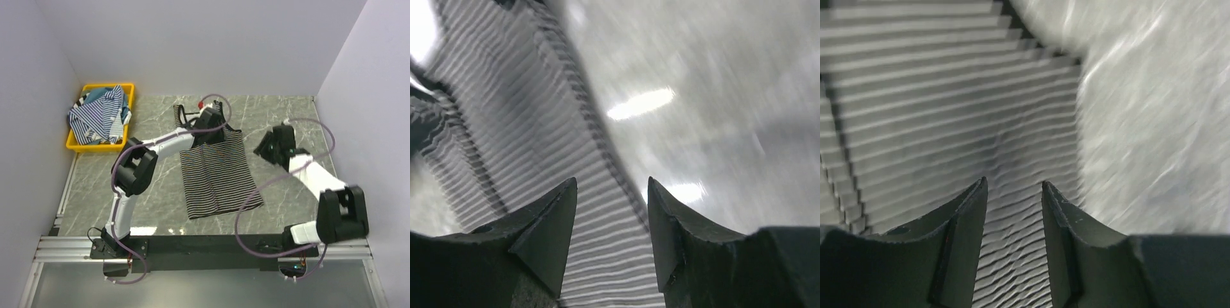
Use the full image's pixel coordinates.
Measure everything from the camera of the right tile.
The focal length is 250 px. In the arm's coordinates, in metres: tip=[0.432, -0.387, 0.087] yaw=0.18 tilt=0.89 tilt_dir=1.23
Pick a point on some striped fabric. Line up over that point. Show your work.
Striped fabric: at (935, 96)
Where the gripper would land: (974, 166)
Error right in the image: about -0.030 m
Error up in the image: about 0.055 m
Image right, in the arm's axes = (cos(yaw), sin(yaw)) = (cos(0.18), sin(0.18)) = (0.984, 0.179)
Image up, in the arm's axes = (-sin(yaw), cos(yaw)) = (-0.179, 0.984)
Move = error right * image right + error up * image up = -0.030 * (0.984, 0.179) + 0.055 * (-0.179, 0.984) = (-0.039, 0.049) m
New position = tip + move = (0.432, -0.387) + (-0.039, 0.049) = (0.393, -0.338) m
Distance to move = sqrt((-0.039)^2 + 0.049^2) = 0.063 m
Lined up before the move (within 0.02 m)? 0.063 >= 0.02, so no
